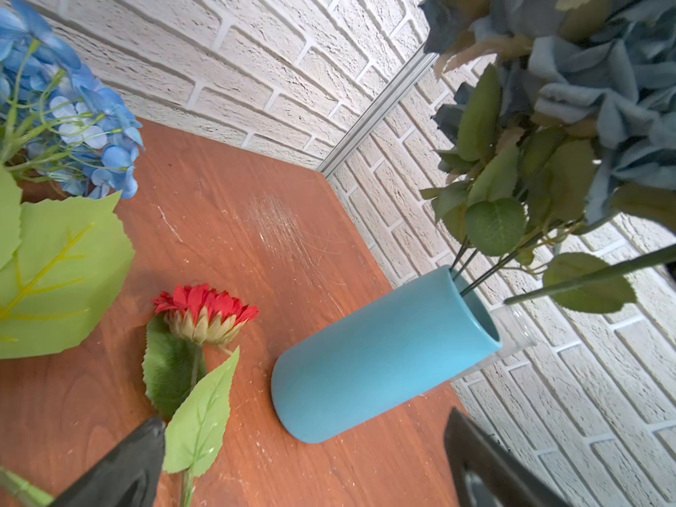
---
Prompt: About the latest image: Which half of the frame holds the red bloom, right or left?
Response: left

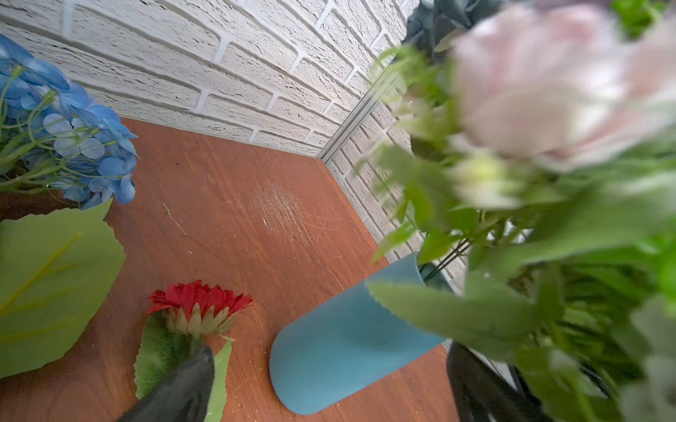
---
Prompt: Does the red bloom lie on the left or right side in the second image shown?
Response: left

